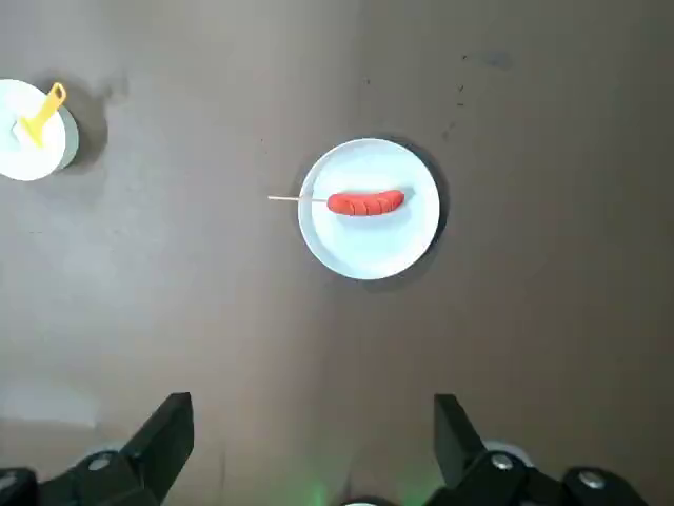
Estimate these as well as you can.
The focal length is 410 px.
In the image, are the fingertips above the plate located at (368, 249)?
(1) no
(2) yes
1
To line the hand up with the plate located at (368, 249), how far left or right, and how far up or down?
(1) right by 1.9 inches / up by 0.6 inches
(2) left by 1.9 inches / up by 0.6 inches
1
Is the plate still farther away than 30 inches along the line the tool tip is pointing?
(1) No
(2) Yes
1
